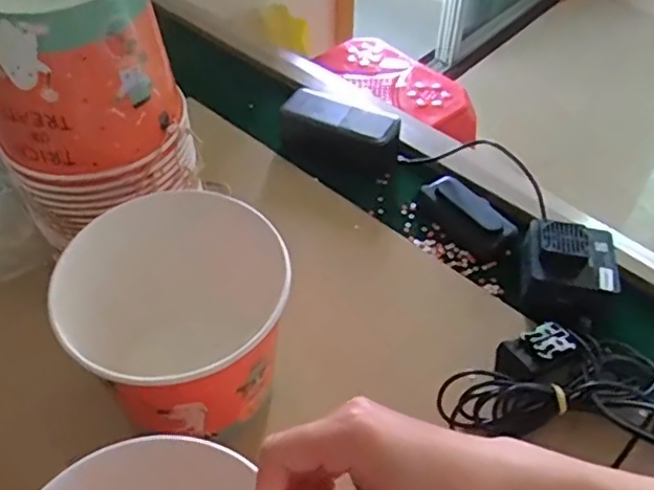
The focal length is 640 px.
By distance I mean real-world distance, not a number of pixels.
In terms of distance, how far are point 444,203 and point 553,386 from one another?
8.91 inches

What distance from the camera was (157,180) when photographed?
53.6 centimetres

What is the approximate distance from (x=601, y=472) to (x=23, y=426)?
1.454 feet

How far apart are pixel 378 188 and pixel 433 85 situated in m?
0.49

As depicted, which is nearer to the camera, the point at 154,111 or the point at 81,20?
the point at 81,20

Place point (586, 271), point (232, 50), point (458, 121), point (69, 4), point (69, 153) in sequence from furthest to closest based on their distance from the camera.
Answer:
point (458, 121) > point (232, 50) > point (586, 271) > point (69, 153) > point (69, 4)

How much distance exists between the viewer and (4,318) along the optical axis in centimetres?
53.3

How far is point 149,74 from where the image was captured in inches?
19.43

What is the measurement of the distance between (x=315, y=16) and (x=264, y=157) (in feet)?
2.86

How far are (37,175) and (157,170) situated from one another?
0.10m

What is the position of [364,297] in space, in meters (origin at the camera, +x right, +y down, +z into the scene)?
(0.035, 0.050, 0.604)

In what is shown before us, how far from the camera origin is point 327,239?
635 mm

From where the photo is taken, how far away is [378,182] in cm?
69.8

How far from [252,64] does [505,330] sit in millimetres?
494

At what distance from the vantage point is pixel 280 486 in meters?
0.30

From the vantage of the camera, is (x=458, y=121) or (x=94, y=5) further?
(x=458, y=121)

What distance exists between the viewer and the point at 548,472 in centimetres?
31.8

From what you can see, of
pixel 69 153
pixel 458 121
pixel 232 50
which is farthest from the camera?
pixel 458 121

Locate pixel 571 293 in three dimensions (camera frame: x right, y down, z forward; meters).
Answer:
(0.206, 0.041, 0.551)

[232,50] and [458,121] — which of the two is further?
[458,121]

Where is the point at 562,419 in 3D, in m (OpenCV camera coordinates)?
(0.179, 0.133, 0.499)

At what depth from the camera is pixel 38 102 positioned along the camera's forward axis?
45.6cm

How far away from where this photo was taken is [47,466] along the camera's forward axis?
0.53 m
